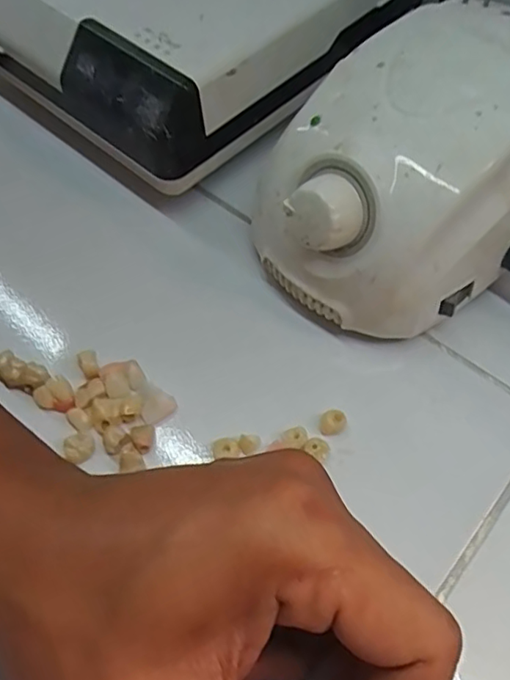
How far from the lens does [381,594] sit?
0.141m

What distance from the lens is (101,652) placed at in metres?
0.143

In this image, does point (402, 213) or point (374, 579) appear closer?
point (374, 579)

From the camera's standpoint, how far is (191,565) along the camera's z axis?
0.465 ft

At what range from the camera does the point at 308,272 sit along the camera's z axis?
24.4cm

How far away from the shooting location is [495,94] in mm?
217

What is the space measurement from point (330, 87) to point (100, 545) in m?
0.192

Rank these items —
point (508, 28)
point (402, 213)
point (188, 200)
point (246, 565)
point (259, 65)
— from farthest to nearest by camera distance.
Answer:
point (188, 200) → point (259, 65) → point (508, 28) → point (402, 213) → point (246, 565)

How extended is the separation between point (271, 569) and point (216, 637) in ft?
0.079

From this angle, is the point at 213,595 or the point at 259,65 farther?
the point at 259,65

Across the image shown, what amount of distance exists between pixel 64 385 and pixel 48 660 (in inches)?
4.74

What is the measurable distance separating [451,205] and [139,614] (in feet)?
0.555

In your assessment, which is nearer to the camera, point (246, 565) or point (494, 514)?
point (246, 565)

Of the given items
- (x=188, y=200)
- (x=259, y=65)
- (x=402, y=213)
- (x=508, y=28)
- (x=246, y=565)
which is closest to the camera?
(x=246, y=565)

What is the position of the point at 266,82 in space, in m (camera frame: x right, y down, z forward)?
(0.006, -0.125, 0.281)

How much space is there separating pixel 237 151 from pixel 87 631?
230mm

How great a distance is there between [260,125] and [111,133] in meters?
0.075

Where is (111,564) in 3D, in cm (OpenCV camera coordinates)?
(-3.6, 5.6, 15.0)

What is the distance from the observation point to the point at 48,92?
286mm

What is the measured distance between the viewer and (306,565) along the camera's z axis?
140 millimetres

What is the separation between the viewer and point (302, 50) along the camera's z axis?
286mm

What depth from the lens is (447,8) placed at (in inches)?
9.88

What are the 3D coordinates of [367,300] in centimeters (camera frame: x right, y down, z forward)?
(4.6, -1.6, 23.6)
